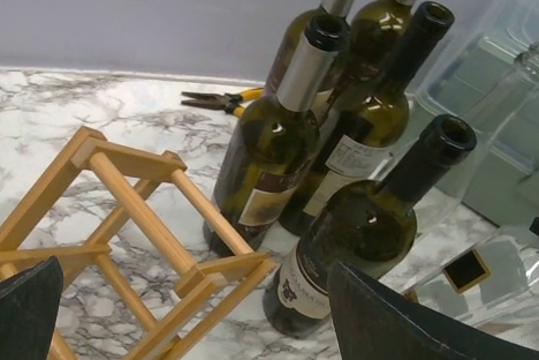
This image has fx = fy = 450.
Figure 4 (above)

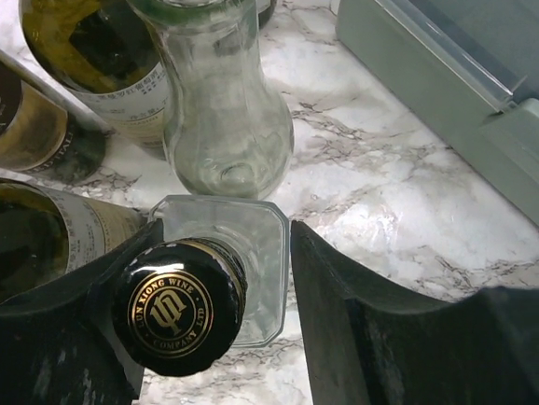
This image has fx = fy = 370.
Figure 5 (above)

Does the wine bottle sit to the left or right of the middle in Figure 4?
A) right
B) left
A
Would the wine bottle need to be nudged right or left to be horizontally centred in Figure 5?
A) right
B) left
A
